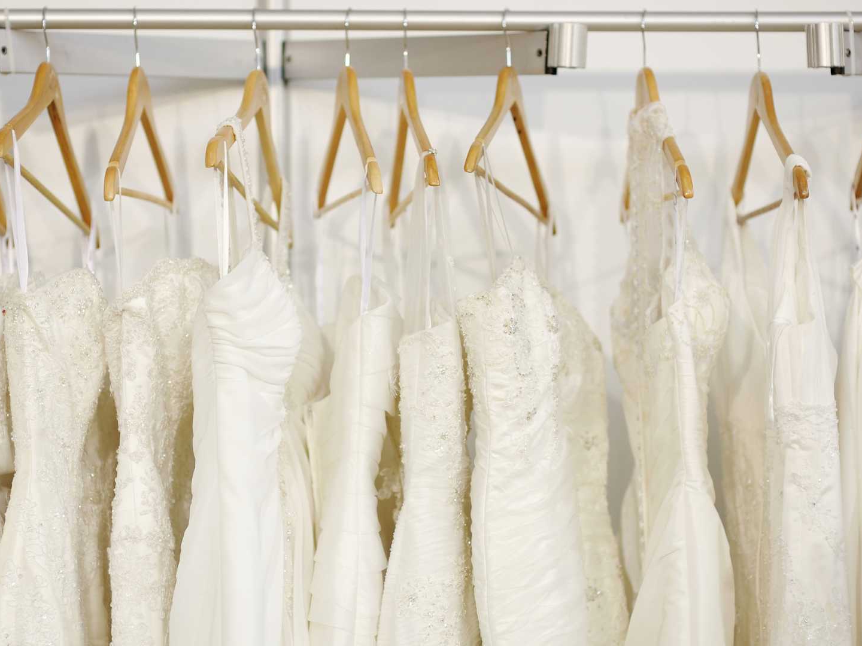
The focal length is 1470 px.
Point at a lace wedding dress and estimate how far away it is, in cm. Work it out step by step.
Position in the image: (743, 424)
Edge pixels: (730, 204), (747, 645)
Apparent size = √((747 − 730)² + (645 − 204)²) = 441 px
True size ≈ 53.9 cm
Distance from the camera = focal length × true size ÷ apparent size = 1470 × 53.9 ÷ 441 = 179.7 cm
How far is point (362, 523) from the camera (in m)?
1.587
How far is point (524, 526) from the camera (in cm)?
157.1
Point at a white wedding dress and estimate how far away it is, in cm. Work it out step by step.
Position in the image: (357, 459)
Edge pixels: (343, 645), (371, 214)
Apparent size = √((371 − 343)² + (645 − 214)²) = 432 px
True size ≈ 47.5 cm
Distance from the camera = focal length × true size ÷ apparent size = 1470 × 47.5 ÷ 432 = 161.6 cm
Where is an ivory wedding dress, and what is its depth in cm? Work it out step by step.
Position in the image: (519, 460)
Edge pixels: (485, 167), (536, 643)
Apparent size = √((536 − 485)² + (643 − 167)²) = 479 px
True size ≈ 51.5 cm
Distance from the camera = focal length × true size ÷ apparent size = 1470 × 51.5 ÷ 479 = 158.0 cm
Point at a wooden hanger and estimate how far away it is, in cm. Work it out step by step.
Position in the image: (60, 130)
Edge pixels: (42, 11), (86, 234)
Apparent size = √((86 − 42)² + (234 − 11)²) = 227 px
True size ≈ 27.9 cm
Distance from the camera = focal length × true size ÷ apparent size = 1470 × 27.9 ÷ 227 = 180.7 cm
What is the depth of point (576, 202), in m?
2.153
